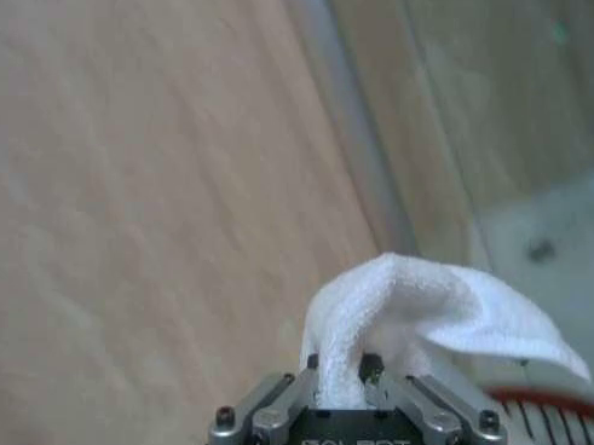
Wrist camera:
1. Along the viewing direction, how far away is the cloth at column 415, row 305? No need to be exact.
Approximately 208 mm
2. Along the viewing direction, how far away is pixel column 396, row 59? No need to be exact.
Approximately 469 mm
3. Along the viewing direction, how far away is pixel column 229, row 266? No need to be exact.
Approximately 250 mm
